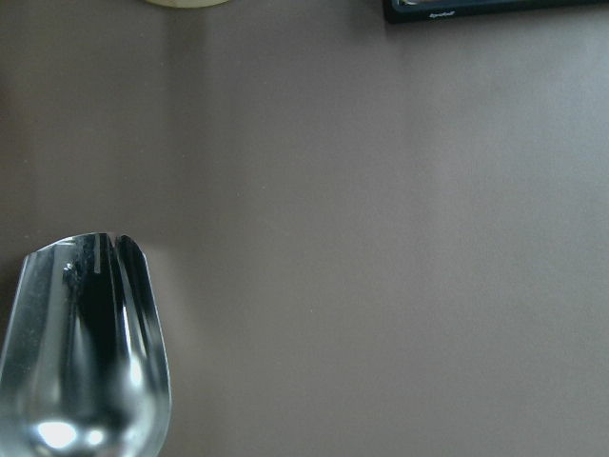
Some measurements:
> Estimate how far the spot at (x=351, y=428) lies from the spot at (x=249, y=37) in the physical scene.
0.265 m
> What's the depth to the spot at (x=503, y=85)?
0.294 m
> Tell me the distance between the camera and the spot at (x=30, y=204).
0.278 m
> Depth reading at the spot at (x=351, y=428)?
0.293 m
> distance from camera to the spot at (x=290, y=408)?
0.291 m
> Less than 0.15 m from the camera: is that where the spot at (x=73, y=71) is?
No
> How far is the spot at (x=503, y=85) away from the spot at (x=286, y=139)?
0.150 m
